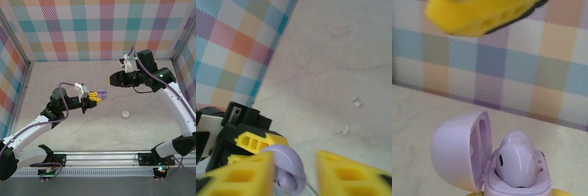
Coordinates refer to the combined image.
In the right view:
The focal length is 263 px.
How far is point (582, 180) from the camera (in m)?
0.538
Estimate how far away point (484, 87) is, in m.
0.794
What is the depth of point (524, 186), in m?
0.071
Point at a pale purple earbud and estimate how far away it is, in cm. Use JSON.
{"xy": [517, 162], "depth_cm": 7.1}
